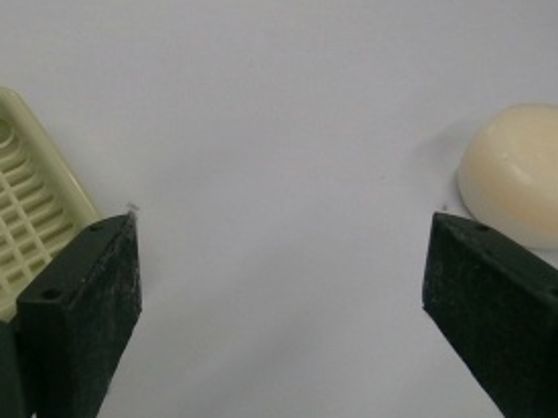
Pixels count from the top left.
How much depth separates the spot at pixel (532, 354) from the spot at pixel (240, 51) in inches? Answer in JSON. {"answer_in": 8.0}
How much depth separates the spot at pixel (532, 315) from the spot at pixel (530, 43) in inches? Answer in JSON. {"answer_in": 9.2}
How much depth separates the spot at pixel (463, 321) from the spot at pixel (498, 216) in inches? Answer in JSON. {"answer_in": 4.3}
